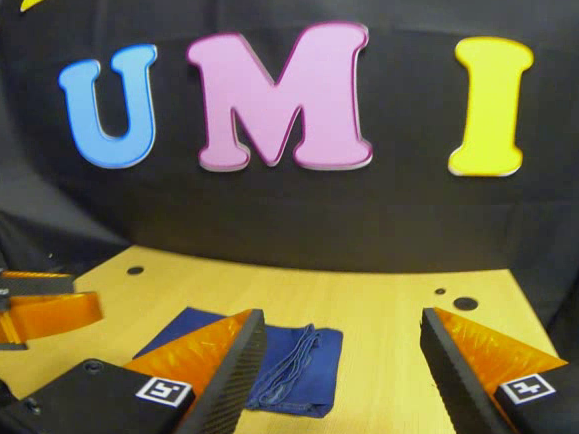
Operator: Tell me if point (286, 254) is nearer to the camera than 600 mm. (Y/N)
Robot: N
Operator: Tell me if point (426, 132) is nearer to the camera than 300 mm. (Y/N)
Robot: N
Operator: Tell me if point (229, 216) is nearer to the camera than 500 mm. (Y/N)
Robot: N
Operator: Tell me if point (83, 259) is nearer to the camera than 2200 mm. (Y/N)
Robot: Y
